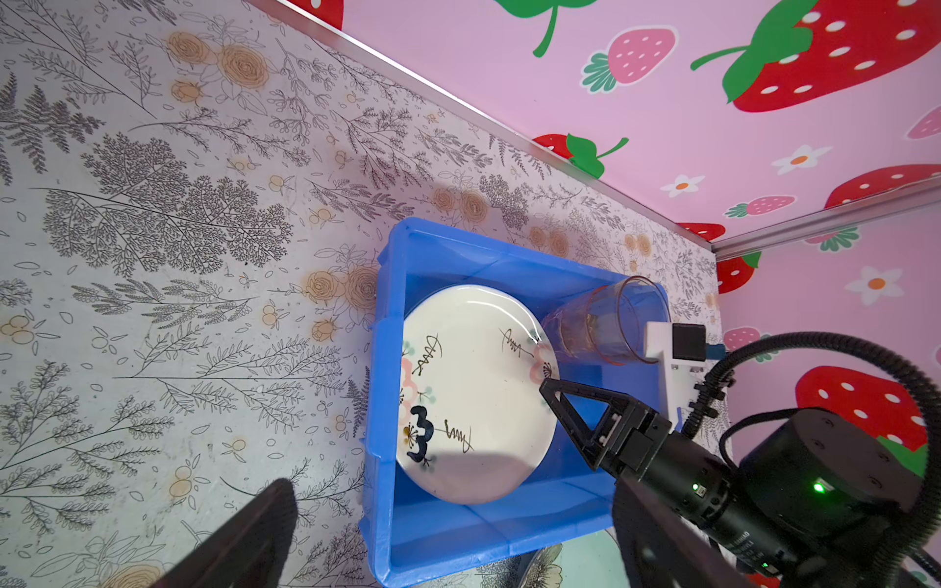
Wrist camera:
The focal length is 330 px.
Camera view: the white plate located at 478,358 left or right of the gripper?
Should be right.
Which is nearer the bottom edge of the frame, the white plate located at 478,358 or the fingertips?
The fingertips are nearer the bottom of the frame than the white plate located at 478,358.
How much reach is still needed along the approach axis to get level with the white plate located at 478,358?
23.1 centimetres.
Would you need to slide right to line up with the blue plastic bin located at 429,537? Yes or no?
no
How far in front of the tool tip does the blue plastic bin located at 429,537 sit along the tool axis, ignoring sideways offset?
Close to 9.5 centimetres.
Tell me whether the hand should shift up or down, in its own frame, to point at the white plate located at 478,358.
In the tool frame, pointing straight at the white plate located at 478,358 requires the gripper to move down.
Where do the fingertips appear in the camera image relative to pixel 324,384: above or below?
In the camera image, the fingertips are below pixel 324,384.
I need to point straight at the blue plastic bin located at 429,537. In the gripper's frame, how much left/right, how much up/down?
It's 1.9 centimetres to the left and 17.7 centimetres down in the gripper's frame.
